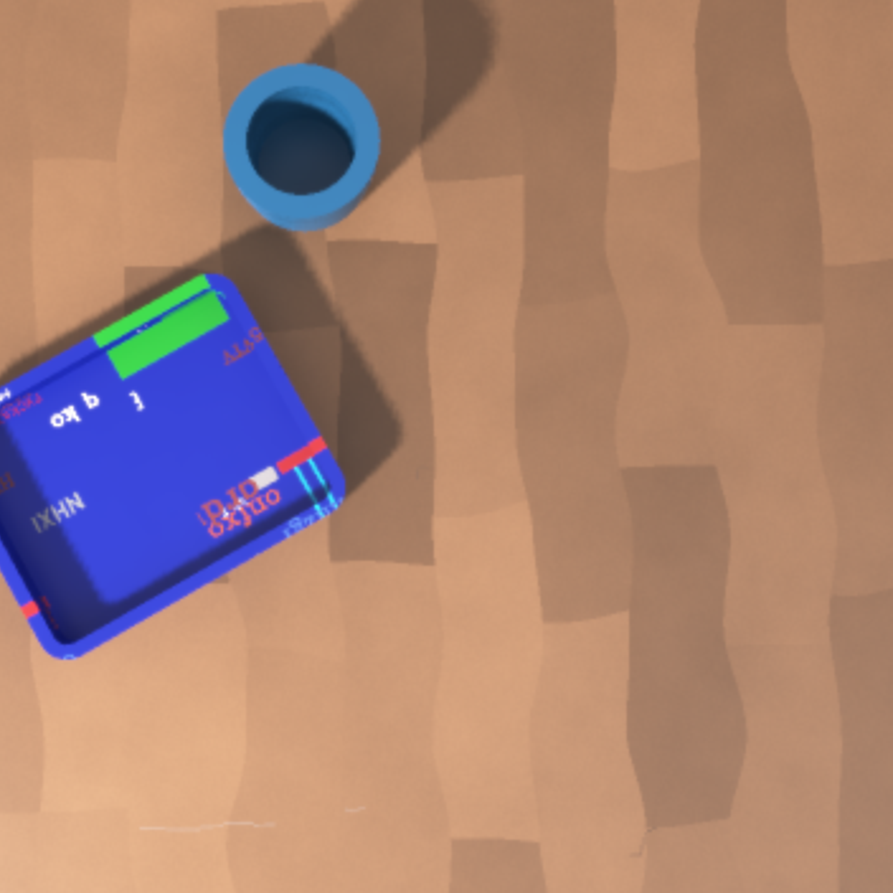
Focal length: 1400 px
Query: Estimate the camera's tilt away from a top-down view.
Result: 4°.
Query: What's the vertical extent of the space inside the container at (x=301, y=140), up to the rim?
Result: 2 centimeters.
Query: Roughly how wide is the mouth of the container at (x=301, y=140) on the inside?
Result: 2 centimeters.
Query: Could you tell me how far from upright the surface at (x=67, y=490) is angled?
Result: 90°.
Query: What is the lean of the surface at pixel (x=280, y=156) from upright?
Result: 90°.
